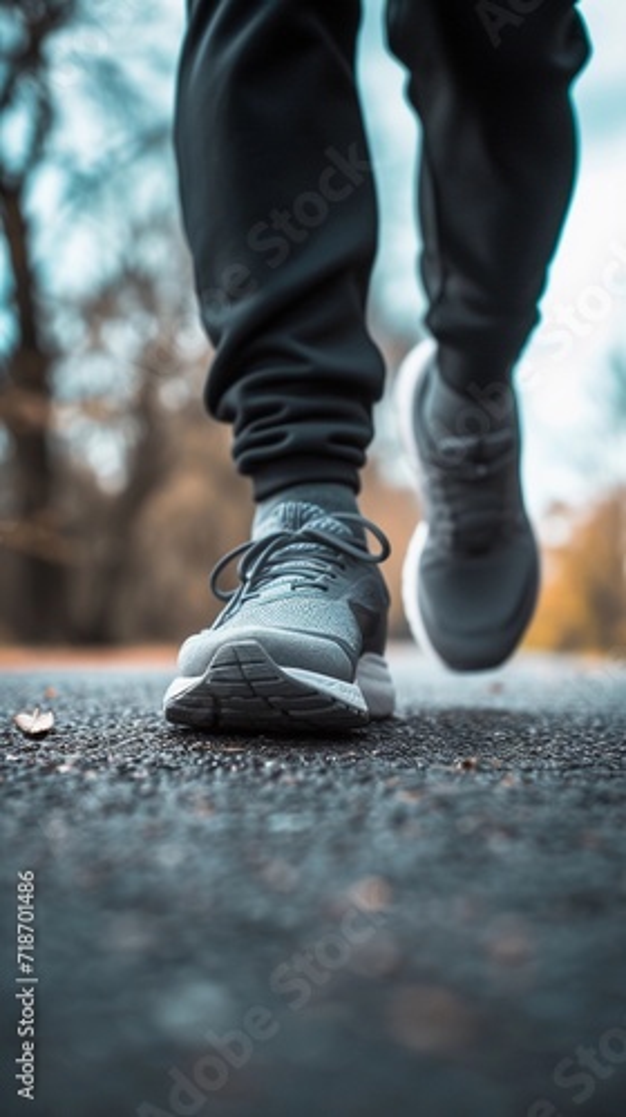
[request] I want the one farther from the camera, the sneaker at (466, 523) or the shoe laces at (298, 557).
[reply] the sneaker
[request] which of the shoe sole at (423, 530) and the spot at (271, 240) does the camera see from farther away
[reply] the shoe sole at (423, 530)
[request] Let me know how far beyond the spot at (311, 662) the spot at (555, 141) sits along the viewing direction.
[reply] 0.180 metres
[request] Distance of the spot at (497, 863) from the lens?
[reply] 0.574 metres
